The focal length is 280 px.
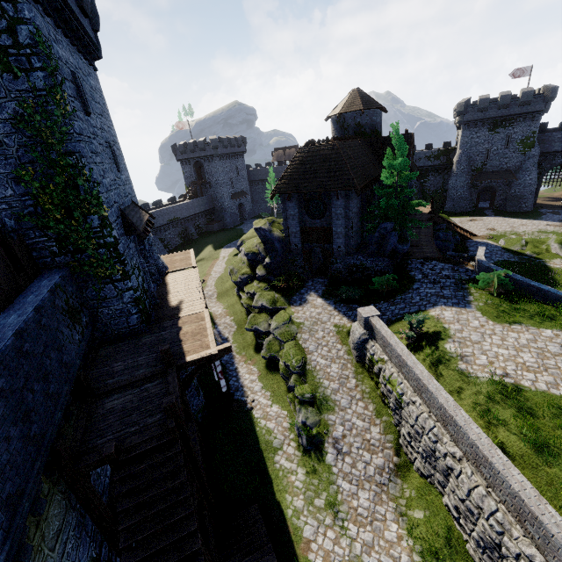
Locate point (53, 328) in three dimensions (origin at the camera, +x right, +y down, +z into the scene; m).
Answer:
(-7.47, 1.57, 9.21)

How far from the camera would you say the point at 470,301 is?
52.4 feet

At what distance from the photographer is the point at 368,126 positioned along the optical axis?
1159 inches

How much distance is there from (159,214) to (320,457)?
45.5 metres

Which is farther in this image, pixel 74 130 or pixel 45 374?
pixel 74 130

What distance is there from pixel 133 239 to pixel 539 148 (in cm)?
5755

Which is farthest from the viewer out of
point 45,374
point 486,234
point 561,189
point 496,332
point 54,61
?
point 561,189

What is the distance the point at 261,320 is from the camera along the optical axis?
21.4 metres

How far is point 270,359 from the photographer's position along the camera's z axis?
19156 mm

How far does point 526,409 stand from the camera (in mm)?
9672

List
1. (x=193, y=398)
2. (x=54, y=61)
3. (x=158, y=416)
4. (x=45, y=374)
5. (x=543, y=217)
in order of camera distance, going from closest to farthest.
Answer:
(x=45, y=374)
(x=158, y=416)
(x=54, y=61)
(x=193, y=398)
(x=543, y=217)

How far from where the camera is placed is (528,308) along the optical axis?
579 inches

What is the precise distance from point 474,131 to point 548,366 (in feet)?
157

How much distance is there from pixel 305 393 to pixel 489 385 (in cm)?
845

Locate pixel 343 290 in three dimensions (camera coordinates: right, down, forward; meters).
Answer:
(4.60, 0.68, 20.61)

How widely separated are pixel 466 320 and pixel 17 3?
71.5 feet

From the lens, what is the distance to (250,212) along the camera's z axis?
6644 centimetres

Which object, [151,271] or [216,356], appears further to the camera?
[151,271]

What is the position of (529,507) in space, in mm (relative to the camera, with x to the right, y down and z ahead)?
(6427, 5860, 7254)

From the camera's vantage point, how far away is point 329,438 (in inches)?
535

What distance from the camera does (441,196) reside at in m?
53.0

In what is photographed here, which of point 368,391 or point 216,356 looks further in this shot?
point 368,391

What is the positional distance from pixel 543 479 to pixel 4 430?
44.8 feet
